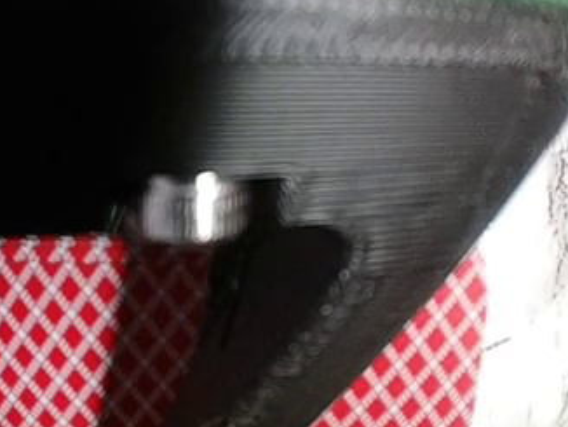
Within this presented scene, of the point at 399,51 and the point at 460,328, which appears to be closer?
the point at 399,51

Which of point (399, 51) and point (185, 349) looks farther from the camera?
point (185, 349)

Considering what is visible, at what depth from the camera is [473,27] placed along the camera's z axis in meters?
0.030

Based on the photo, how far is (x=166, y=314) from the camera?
0.057 m

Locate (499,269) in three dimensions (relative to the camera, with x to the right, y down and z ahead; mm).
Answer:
(87, 23, 227)

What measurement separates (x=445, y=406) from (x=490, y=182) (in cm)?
3.5

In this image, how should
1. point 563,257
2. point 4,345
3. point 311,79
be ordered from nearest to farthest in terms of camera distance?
point 311,79, point 4,345, point 563,257

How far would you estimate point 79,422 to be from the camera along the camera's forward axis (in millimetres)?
58

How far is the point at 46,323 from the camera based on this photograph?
0.182ft

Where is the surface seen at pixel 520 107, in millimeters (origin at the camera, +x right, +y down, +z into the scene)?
(14, -6, 33)

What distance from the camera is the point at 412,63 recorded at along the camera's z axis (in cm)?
2.9

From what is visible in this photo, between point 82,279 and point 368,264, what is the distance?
3.1 centimetres

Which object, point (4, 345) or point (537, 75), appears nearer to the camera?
point (537, 75)

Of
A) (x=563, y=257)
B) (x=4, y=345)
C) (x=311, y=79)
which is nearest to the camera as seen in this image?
(x=311, y=79)

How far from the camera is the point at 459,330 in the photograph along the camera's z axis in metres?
0.060

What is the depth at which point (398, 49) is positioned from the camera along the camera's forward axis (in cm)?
2.9

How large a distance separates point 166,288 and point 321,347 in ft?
0.066

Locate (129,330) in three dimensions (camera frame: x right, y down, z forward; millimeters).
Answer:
(-15, 12, 57)

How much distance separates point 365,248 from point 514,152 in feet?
0.036

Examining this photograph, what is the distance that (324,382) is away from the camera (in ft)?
0.148

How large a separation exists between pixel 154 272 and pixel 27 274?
0.042 feet

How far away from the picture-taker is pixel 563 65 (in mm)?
32
